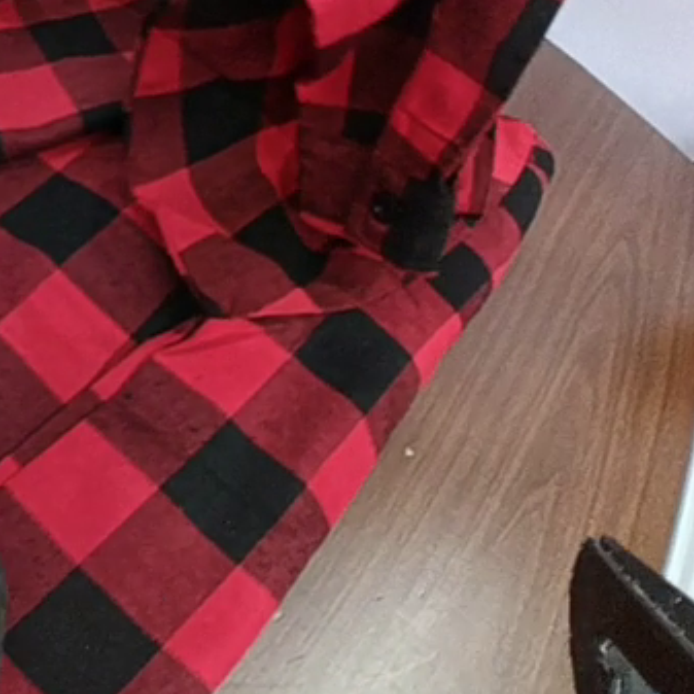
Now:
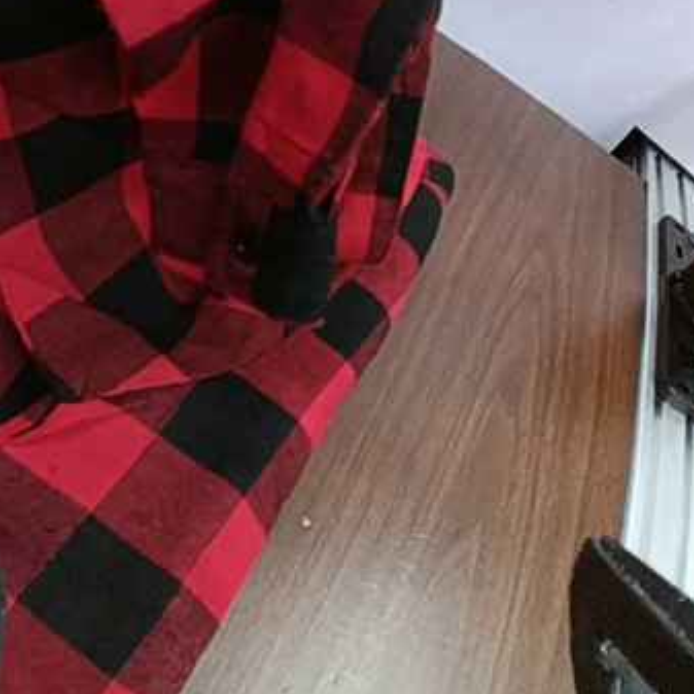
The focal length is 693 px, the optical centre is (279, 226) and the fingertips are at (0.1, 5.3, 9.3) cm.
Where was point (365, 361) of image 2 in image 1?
[470, 314]
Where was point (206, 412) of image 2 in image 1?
[334, 341]
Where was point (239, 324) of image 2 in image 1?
[366, 270]
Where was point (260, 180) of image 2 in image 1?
[400, 157]
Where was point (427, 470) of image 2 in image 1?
[514, 421]
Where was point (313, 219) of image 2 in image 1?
[441, 190]
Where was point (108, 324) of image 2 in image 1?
[253, 258]
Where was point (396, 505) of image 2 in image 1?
[486, 448]
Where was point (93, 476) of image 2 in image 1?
[234, 386]
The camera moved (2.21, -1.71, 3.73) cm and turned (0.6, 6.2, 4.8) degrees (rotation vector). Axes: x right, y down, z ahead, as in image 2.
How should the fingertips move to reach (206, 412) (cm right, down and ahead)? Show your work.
Match in image 1: (334, 341)
Lens distortion: small
With the camera's turn undone = (334, 341) rotated by (-0.6, -6.2, -4.8) degrees = (269, 346)
Disparity in y = 346 − 412 = -66 px
Pixels from centre = 346 − 226 = 120 px
Depth = (focal length × move down − pixels from centre × move ahead) ÷ disparity = (693 × (-1.71) − 120 × 3.73) ÷ (-66) = (-1185.03 − 447.6) ÷ (-66) = -1632.63 ÷ (-66) = 24.7 cm
Right of the camera ≈ -2.7 cm
Down from the camera ≈ 6.9 cm
Offset = (right, down, depth) − fingertips = (-2.7, 6.9, 24.7) − (0.1, 5.3, 9.3) = (-2.8, 1.6, 15.4) cm
Between the fingers? no
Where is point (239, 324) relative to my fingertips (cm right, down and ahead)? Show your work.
Match in image 1: (366, 270)
Lens distortion: small
With the camera's turn undone = (366, 270) rotated by (-0.6, -6.2, -4.8) degrees = (294, 273)
Disparity in x = 294 − 239 = 55 px
Pixels from centre = 294 − 279 = 15 px
Depth = (focal length × move right − pixels from centre × move ahead) ÷ disparity = (693 × 2.21 − 15 × 3.73) ÷ 55 = (1531.53 − 55.95) ÷ 55 = 1475.58 ÷ 55 = 26.8 cm
Right of the camera = (x − centre x) × depth ÷ focal length = (239 − 279) × 26.8 ÷ 693 = -1.5 cm
Down from the camera = (y − centre y) × depth ÷ focal length = (324 − 226) × 26.8 ÷ 693 = 3.8 cm
Offset = (right, down, depth) − fingertips = (-1.5, 3.8, 26.8) − (0.1, 5.3, 9.3) = (-1.6, -1.5, 17.5) cm
Between the fingers? no
